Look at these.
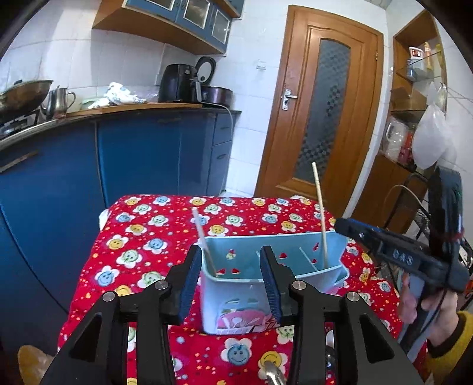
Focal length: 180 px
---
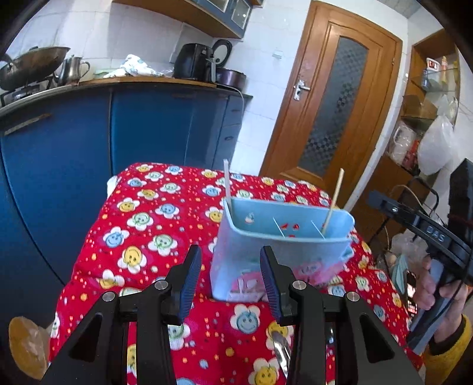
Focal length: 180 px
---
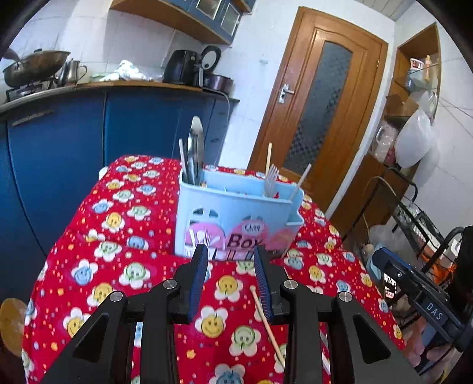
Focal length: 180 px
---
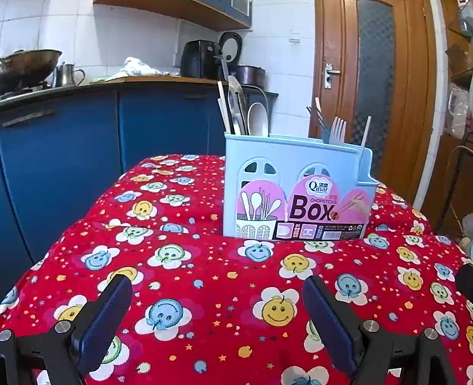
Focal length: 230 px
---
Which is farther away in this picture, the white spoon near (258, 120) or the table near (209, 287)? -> Comparing the table near (209, 287) and the white spoon near (258, 120), the more distant object is the white spoon.
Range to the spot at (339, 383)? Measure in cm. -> The distance from the camera to the spot at (339, 383) comes out to 9.9 cm.
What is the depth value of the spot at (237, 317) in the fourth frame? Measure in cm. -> Seen from the camera, the spot at (237, 317) in the fourth frame lies at a depth of 15.5 cm.
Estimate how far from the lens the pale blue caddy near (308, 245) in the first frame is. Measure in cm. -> The distance from the camera to the pale blue caddy near (308, 245) in the first frame comes out to 22.3 cm.
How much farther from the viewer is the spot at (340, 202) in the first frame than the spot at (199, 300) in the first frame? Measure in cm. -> The depth offset of the spot at (340, 202) in the first frame relative to the spot at (199, 300) in the first frame is 120.2 cm.
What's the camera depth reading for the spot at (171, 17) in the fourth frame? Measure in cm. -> The distance from the camera to the spot at (171, 17) in the fourth frame is 117.3 cm.
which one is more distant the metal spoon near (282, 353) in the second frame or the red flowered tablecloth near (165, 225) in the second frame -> Measured from the camera, the farther of the metal spoon near (282, 353) in the second frame and the red flowered tablecloth near (165, 225) in the second frame is the red flowered tablecloth.
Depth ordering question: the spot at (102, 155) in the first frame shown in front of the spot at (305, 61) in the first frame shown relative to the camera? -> yes
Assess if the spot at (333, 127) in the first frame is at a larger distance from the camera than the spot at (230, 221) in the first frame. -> yes
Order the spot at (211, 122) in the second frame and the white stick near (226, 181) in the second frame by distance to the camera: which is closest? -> Of the spot at (211, 122) in the second frame and the white stick near (226, 181) in the second frame, the shallower in depth is the white stick near (226, 181) in the second frame.
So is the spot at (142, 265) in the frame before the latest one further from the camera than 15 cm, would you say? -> yes
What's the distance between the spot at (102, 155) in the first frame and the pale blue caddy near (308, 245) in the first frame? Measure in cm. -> The real-world distance between the spot at (102, 155) in the first frame and the pale blue caddy near (308, 245) in the first frame is approximately 62.1 cm.
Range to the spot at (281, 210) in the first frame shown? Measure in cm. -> By my estimate, the spot at (281, 210) in the first frame shown is 45.6 cm from the camera.
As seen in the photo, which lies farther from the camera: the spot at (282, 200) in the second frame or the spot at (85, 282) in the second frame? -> In terms of distance to the camera, between the spot at (282, 200) in the second frame and the spot at (85, 282) in the second frame the larger belongs to the spot at (282, 200) in the second frame.
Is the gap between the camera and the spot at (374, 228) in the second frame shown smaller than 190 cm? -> yes
